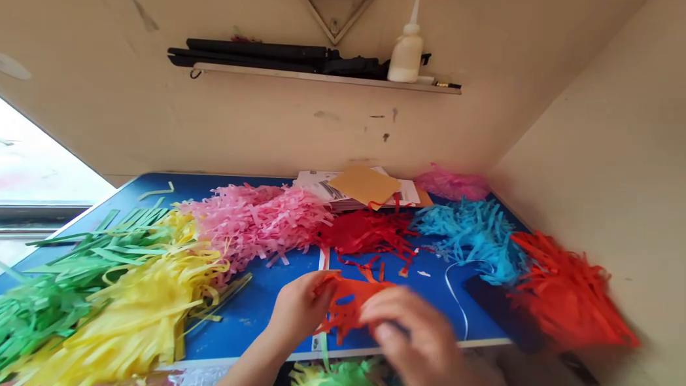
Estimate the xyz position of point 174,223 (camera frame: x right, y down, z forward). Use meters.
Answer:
(-0.398, 0.095, 0.525)

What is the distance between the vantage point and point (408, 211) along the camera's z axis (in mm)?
592

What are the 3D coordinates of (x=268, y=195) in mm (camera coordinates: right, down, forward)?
(-207, 11, 599)

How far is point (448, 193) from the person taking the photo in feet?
2.178

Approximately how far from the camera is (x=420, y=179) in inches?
29.34

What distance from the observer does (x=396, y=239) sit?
0.504m

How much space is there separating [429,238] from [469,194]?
240mm

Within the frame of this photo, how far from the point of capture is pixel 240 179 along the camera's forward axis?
2.651ft

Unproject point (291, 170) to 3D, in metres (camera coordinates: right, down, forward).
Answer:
(-0.181, -0.105, 0.745)

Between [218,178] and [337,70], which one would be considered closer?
[337,70]

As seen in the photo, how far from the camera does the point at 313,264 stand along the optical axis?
481 mm

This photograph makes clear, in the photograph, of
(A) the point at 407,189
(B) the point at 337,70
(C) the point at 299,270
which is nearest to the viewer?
(B) the point at 337,70

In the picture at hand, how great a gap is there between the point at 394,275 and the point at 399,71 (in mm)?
568

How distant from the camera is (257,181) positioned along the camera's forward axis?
0.819 meters

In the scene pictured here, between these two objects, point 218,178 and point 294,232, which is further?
point 218,178

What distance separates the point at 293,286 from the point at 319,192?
33.8 cm

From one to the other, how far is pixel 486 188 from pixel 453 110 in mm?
357

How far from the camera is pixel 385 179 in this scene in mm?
646

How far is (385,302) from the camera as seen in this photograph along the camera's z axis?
208 mm

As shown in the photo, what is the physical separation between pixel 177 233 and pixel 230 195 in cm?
15.8

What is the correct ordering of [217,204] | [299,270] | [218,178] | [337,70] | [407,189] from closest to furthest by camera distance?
[337,70] → [299,270] → [217,204] → [407,189] → [218,178]

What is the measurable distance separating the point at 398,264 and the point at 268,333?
0.999ft

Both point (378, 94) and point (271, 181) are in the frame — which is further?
point (271, 181)
